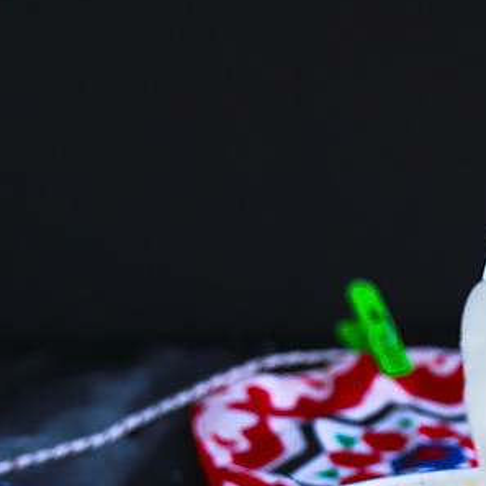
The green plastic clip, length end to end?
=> 38 mm
